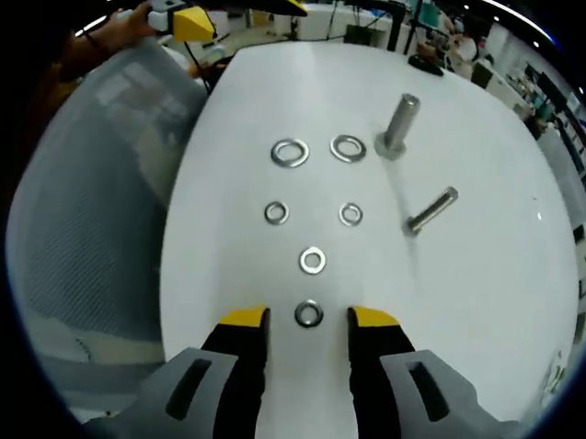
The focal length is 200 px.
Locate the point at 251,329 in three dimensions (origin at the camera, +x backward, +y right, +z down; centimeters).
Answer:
(-8.0, -2.0, 5.2)

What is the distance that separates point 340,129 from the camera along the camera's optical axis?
18.4 cm

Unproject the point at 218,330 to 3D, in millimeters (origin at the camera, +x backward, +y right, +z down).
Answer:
(-77, -36, 52)

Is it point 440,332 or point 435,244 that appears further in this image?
point 435,244

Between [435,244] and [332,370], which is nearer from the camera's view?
[332,370]

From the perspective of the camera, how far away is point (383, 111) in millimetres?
198

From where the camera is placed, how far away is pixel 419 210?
0.468 feet

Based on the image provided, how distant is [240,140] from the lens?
0.602 ft

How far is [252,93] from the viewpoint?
224mm

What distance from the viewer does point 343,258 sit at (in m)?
0.13

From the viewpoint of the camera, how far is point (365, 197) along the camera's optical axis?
0.492 ft

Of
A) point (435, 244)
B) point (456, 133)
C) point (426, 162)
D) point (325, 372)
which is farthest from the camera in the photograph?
point (456, 133)

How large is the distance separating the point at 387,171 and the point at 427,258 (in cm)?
8.5

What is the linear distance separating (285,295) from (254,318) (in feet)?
0.12

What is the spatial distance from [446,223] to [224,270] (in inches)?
7.51

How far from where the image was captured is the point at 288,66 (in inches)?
10.24

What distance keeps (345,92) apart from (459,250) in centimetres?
23.3

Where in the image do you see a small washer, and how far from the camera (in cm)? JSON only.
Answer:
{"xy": [309, 314], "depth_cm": 11.8}
